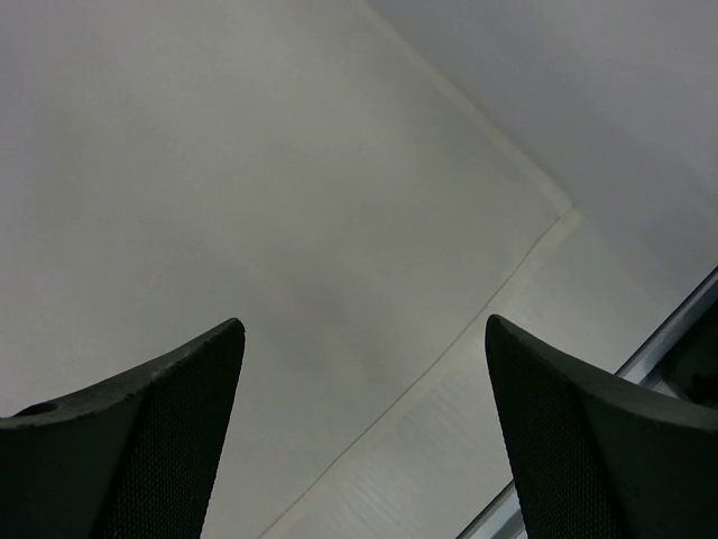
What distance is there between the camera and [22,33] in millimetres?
248

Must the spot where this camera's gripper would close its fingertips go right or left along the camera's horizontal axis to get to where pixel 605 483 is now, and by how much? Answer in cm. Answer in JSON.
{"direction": "right", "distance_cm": 4.3}

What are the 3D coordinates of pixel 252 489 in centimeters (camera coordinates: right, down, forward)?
(-6.1, 11.8, 23.7)

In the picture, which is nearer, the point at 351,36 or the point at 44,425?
the point at 44,425

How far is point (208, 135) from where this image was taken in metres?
0.247

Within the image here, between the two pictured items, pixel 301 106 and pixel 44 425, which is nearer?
pixel 44 425

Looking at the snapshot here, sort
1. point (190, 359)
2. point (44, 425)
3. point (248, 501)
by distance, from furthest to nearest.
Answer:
point (248, 501) → point (190, 359) → point (44, 425)

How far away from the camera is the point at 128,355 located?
24.0 cm

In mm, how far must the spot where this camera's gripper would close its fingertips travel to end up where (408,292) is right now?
99

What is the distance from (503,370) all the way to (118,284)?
0.211 meters

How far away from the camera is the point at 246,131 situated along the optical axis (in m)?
0.248

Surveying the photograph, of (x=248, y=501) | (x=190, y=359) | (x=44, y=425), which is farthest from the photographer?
(x=248, y=501)

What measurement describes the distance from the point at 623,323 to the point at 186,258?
247 millimetres

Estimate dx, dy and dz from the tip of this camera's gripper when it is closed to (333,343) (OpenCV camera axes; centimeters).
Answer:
(-1.6, 2.1, 9.3)

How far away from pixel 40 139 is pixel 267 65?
5.29 inches

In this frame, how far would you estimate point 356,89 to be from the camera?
0.821 feet

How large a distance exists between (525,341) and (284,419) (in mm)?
160

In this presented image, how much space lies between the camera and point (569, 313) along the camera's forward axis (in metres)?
0.245

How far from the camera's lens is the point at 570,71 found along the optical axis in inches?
9.95

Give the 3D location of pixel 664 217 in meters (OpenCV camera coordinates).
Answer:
(0.171, -0.031, 0.249)

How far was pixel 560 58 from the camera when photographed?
0.830 ft

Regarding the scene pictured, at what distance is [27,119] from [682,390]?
15.51 inches

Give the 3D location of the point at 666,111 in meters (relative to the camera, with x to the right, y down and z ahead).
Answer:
(0.175, -0.093, 0.252)

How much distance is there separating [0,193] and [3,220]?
0.050 ft

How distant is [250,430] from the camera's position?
0.239 metres

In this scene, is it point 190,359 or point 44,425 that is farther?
point 190,359

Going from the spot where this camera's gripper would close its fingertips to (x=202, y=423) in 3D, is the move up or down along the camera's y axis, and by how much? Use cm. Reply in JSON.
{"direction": "down", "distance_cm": 2.0}
